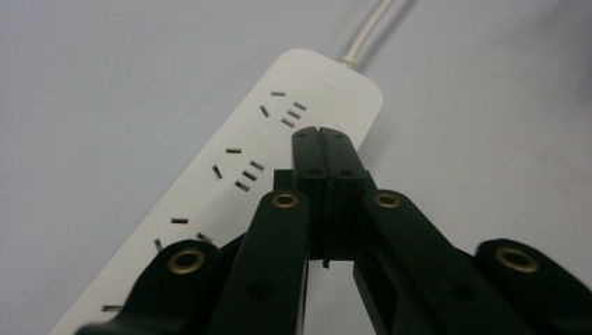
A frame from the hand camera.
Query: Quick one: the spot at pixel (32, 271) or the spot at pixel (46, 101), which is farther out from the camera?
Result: The spot at pixel (46, 101) is the more distant one.
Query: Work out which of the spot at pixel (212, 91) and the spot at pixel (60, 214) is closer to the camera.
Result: Looks like the spot at pixel (60, 214).
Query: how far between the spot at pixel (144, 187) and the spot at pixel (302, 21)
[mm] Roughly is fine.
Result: Around 170 millimetres.
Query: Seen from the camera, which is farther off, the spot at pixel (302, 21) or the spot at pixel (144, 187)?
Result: My answer is the spot at pixel (302, 21).
